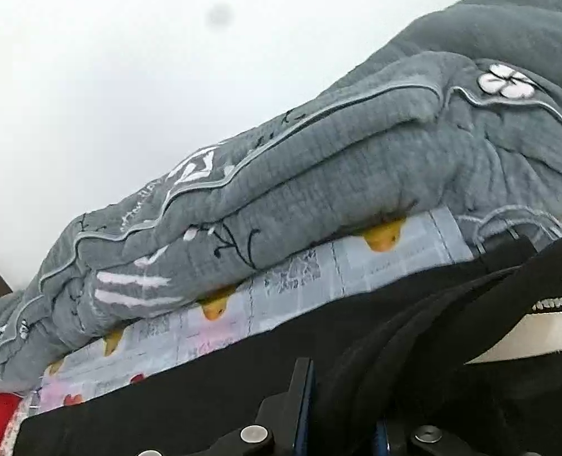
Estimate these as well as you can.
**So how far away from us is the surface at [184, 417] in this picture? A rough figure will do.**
Measured from the camera, the surface at [184, 417] is 33 centimeters away.

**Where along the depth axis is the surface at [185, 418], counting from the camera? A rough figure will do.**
The camera is separated from the surface at [185, 418] by 33 centimeters.

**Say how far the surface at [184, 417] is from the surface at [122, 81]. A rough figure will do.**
Going straight from the surface at [184, 417] to the surface at [122, 81] covers 69 centimeters.

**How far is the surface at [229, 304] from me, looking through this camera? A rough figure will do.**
Measured from the camera, the surface at [229, 304] is 46 centimeters away.

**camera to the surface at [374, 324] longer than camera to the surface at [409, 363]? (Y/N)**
Y

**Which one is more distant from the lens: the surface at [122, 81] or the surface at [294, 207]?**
Of the surface at [122, 81] and the surface at [294, 207], the one sitting further away is the surface at [122, 81].

